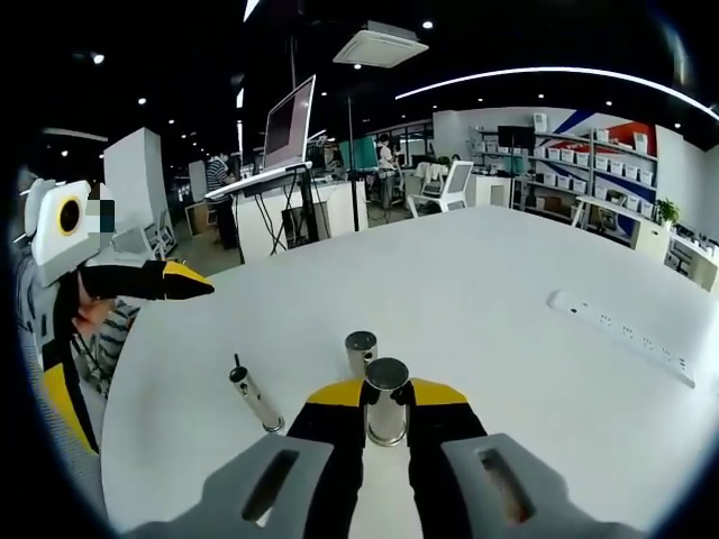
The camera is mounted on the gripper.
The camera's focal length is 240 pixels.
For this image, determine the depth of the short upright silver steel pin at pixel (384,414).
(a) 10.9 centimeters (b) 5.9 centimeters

(a) 10.9 centimeters

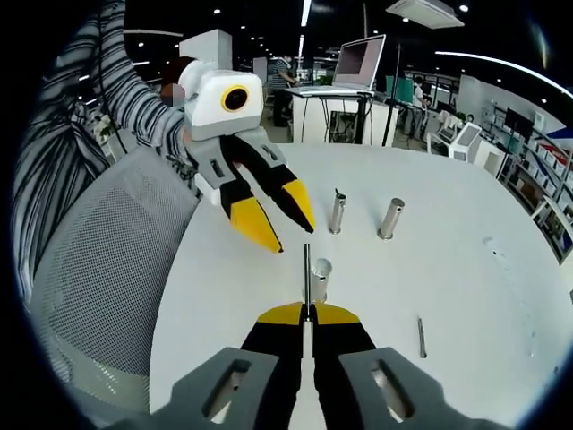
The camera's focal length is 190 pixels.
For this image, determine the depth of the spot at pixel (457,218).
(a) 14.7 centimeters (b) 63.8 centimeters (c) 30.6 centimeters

(c) 30.6 centimeters

